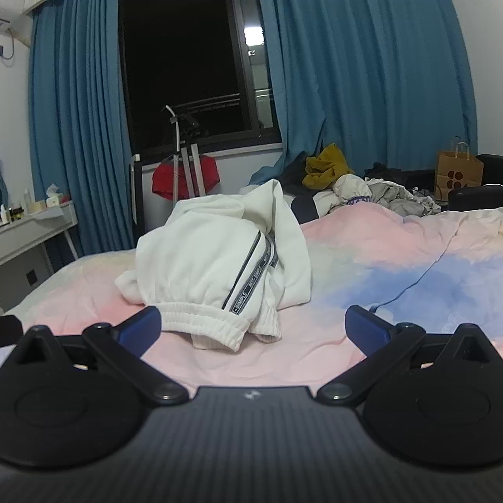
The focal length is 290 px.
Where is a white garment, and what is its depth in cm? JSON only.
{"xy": [217, 274], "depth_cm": 41.6}
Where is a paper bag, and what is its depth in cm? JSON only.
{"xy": [458, 170], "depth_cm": 136.6}
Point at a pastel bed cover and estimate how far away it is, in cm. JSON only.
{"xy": [486, 267], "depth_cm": 42.2}
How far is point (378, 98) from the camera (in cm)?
155.7
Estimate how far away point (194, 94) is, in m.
1.817
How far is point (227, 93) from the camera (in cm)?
180.8
